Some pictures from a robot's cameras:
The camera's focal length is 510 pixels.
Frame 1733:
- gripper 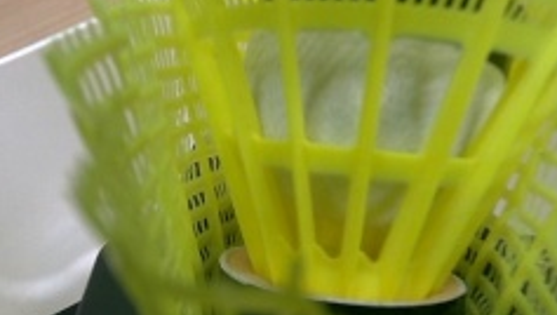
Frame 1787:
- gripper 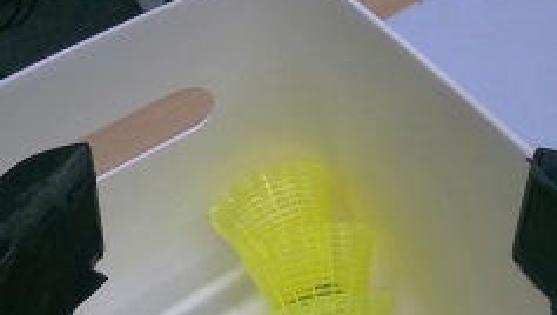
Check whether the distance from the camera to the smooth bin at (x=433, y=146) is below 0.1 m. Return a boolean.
False
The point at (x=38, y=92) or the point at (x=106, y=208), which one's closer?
The point at (x=38, y=92)
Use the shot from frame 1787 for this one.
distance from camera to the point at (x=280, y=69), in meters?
0.216 m
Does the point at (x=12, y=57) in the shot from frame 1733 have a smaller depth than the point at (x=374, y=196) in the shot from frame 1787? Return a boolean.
True
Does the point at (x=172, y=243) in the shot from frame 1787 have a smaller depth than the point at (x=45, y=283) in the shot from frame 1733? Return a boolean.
False
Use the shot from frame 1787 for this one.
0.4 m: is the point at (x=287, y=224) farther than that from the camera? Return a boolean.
False
